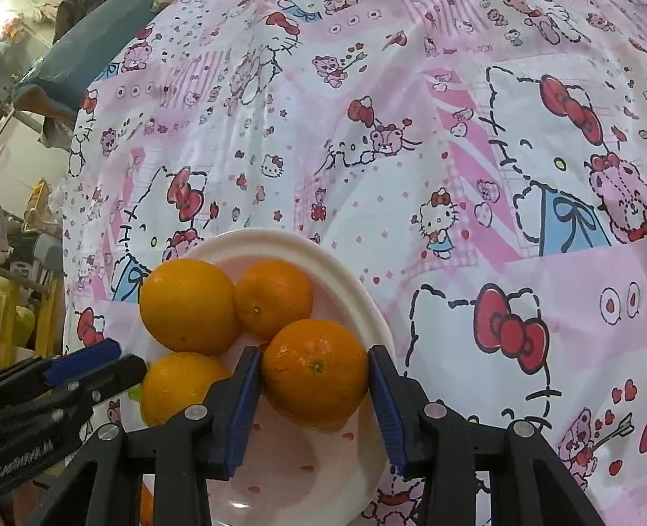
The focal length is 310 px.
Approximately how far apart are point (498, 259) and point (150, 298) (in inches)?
7.42

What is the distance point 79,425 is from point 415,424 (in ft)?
0.455

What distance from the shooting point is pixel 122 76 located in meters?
0.301

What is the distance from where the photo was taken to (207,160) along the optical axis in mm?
242

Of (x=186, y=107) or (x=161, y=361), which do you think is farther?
(x=186, y=107)

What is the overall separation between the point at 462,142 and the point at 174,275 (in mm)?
180

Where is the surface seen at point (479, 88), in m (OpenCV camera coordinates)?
(0.106, -0.118, 0.162)

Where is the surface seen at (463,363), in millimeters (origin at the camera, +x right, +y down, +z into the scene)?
(66, 46, 127)

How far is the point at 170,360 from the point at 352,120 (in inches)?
7.49

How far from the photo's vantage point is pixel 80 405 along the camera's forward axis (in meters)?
0.097

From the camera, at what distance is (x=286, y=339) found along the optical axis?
0.371 ft

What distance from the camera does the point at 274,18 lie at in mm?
246

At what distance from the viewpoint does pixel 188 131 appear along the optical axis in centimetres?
26.9

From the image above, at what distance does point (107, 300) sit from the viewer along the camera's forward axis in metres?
0.225

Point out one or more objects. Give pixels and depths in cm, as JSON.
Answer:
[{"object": "orange tangerine", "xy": [316, 370], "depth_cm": 10.4}, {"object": "plate", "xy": [355, 285], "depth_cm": 14.5}]

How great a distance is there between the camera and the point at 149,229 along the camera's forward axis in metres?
0.243

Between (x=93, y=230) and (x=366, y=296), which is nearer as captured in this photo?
(x=366, y=296)

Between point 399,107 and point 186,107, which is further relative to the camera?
point 186,107
